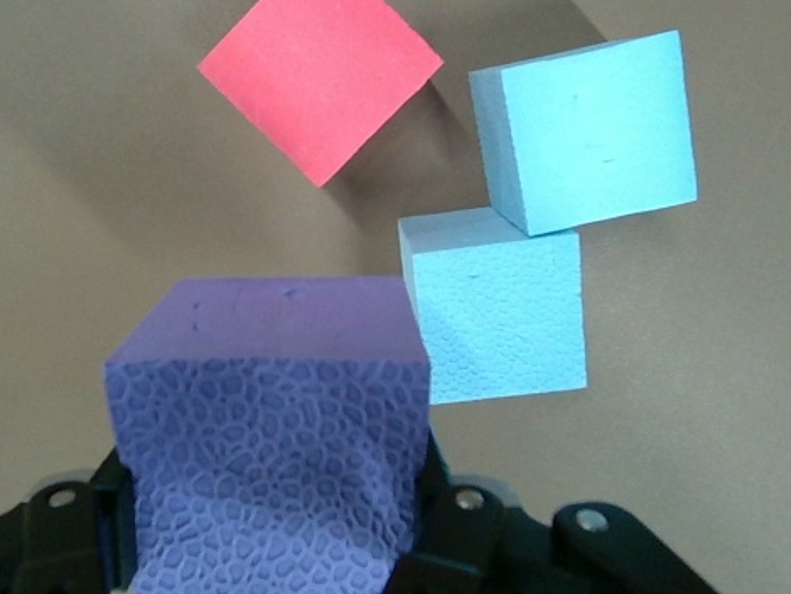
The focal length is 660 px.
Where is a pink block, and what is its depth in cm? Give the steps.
Position in the image: (321, 63)
Edge pixels: (258, 0), (382, 124)
Span in the image = √((382 − 258)² + (124 − 0)²) = 175 px
Actual span ≈ 5.9 cm
Distance = focal length × actual span ÷ span in the image = 660 × 5.9 ÷ 175 = 22.3 cm
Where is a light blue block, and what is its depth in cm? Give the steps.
Position in the image: (586, 140)
Edge pixels: (572, 52), (605, 217)
Span in the image = √((605 − 572)² + (217 − 52)²) = 168 px
Actual span ≈ 5.9 cm
Distance = focal length × actual span ÷ span in the image = 660 × 5.9 ÷ 168 = 23.2 cm
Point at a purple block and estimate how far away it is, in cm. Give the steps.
Position in the image: (269, 400)
Edge pixels: (118, 448), (425, 443)
Span in the image = √((425 − 118)² + (448 − 443)²) = 307 px
Actual span ≈ 5.9 cm
Distance = focal length × actual span ÷ span in the image = 660 × 5.9 ÷ 307 = 12.7 cm
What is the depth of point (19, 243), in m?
0.30
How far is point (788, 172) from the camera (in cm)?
28.4
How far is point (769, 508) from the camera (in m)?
0.32
